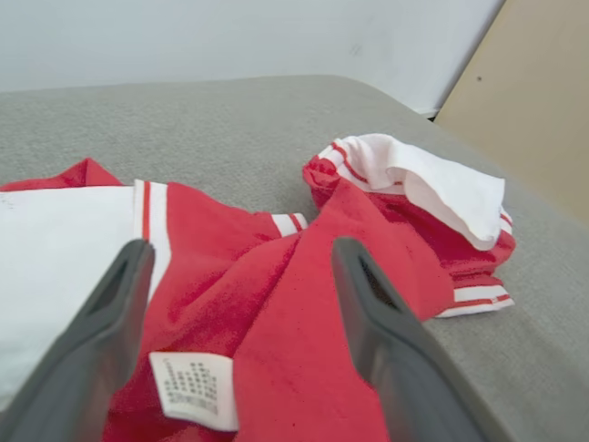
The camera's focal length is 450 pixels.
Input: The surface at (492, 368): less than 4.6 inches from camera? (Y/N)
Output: N
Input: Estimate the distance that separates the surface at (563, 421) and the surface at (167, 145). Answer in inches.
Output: 12.1 inches
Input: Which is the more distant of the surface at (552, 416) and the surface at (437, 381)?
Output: the surface at (552, 416)
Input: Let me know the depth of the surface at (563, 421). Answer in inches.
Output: 10.8 inches
